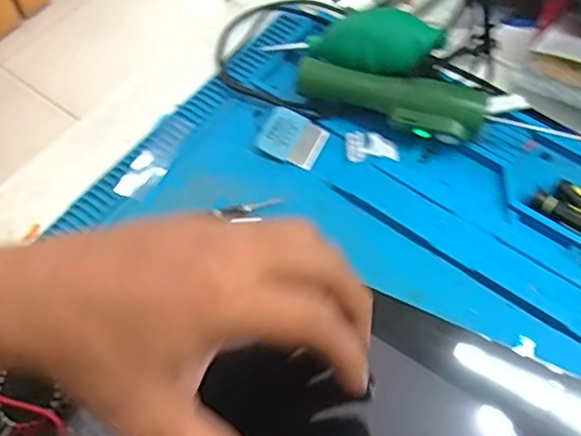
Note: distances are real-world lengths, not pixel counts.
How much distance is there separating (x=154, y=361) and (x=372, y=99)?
0.863 ft

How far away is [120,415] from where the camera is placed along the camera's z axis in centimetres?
25.7

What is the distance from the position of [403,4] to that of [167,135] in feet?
0.769

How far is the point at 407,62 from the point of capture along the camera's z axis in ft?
1.441

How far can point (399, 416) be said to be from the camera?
0.733 metres

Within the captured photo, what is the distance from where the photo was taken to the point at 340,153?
0.449 m

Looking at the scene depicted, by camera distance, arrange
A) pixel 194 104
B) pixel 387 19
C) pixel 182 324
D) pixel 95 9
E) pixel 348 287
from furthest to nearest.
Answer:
pixel 95 9, pixel 194 104, pixel 387 19, pixel 348 287, pixel 182 324

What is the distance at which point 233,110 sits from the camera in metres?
0.471

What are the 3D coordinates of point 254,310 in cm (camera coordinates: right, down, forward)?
(-1.5, 3.8, 26.0)

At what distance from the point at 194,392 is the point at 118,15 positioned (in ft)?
5.413

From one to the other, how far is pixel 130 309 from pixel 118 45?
167.7 cm

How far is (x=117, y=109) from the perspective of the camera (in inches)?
19.08

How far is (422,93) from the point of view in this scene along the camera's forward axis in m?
0.435

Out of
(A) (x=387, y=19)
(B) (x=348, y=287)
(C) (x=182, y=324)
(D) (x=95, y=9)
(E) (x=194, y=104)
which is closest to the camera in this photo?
(C) (x=182, y=324)

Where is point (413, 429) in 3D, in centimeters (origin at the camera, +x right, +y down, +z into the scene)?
(14.1, 24.2, 72.3)

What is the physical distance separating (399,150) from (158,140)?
179 millimetres

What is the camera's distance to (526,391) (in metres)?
0.758

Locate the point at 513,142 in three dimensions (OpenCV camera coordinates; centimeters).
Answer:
(16.4, -5.6, 45.5)

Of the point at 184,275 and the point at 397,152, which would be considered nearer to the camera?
the point at 184,275

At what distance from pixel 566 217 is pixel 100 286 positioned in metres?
0.309

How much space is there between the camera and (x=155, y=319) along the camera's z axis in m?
0.250

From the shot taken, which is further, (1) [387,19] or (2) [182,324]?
(1) [387,19]

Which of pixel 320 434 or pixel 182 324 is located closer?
pixel 182 324
